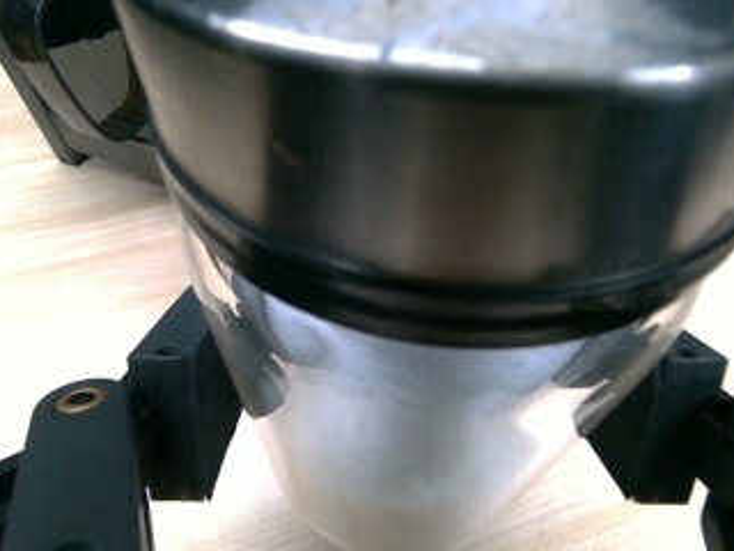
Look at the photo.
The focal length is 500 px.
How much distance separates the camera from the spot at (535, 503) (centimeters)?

15 cm

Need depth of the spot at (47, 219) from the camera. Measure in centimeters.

23 cm

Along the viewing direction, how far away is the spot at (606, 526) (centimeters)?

15 cm

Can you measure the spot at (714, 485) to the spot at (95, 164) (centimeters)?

28 cm

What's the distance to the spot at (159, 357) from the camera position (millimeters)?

70 mm

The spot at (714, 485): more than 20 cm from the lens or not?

No

